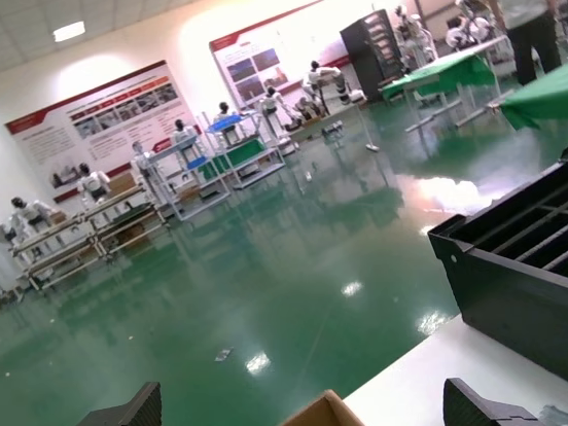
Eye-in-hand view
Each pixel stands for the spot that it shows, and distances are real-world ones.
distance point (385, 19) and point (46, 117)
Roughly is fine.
approximately 5.9m
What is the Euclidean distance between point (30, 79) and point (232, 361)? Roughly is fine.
approximately 6.2m
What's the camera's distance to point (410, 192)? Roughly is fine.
approximately 3.5m
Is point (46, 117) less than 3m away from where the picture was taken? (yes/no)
no
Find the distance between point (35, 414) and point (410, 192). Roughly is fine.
approximately 3.4m
